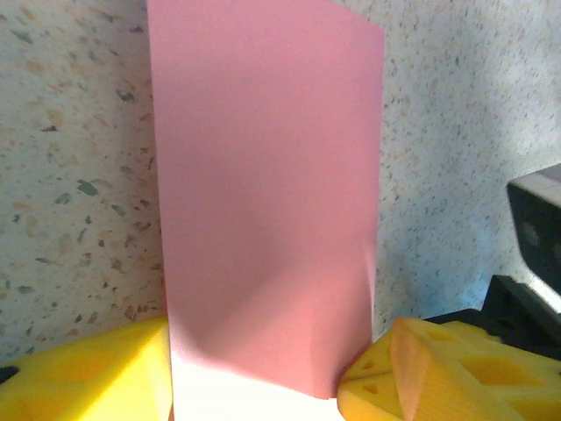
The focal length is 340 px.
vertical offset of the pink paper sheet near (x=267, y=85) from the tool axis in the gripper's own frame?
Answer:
Up by 60 millimeters
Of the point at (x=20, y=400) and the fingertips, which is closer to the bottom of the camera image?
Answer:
The point at (x=20, y=400)
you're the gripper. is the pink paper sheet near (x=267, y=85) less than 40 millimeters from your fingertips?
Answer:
No
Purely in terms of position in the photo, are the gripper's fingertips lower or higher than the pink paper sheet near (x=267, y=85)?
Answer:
Lower
